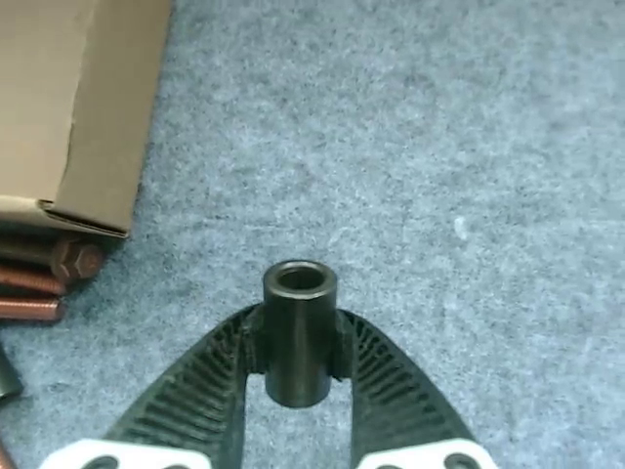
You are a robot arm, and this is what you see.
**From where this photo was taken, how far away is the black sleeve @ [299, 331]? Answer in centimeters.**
11

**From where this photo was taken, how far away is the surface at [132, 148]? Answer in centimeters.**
17

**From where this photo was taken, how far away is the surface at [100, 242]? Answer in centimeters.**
18

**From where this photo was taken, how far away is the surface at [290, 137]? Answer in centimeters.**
18

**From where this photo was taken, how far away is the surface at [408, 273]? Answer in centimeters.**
17

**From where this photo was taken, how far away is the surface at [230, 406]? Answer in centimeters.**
9

